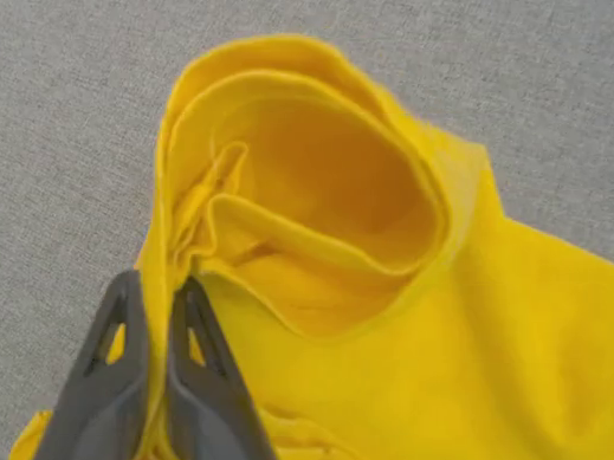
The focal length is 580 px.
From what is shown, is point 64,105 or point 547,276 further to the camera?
point 64,105

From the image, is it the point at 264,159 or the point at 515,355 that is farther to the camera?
the point at 515,355

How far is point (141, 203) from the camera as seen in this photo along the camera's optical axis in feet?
0.693

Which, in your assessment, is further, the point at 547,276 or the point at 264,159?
the point at 547,276

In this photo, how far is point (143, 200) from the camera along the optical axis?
0.211m

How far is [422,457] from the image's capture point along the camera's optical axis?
0.161 metres

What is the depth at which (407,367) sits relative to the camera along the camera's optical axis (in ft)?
0.535

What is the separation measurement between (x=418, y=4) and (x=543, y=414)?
0.143 m

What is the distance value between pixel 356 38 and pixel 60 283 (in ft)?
0.462

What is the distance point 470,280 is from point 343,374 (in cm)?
4.2

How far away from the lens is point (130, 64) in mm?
233

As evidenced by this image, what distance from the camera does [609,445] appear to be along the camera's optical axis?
0.541ft

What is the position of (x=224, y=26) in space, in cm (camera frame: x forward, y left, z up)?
(23.5, 3.2, 8.1)

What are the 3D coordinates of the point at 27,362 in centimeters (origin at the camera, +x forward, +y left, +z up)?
(20.0, 10.0, -5.0)

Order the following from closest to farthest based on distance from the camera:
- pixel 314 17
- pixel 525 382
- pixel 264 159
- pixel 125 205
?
pixel 264 159, pixel 525 382, pixel 125 205, pixel 314 17

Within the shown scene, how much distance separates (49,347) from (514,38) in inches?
7.57

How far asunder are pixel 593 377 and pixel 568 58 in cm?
10.4

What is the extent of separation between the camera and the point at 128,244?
8.15 inches

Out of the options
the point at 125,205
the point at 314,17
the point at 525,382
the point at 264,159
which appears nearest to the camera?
the point at 264,159

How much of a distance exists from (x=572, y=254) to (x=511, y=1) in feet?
0.326

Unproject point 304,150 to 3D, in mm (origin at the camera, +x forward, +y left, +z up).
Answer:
(131, 1, 17)

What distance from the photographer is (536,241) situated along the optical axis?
0.175m

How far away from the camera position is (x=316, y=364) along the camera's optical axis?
152 mm
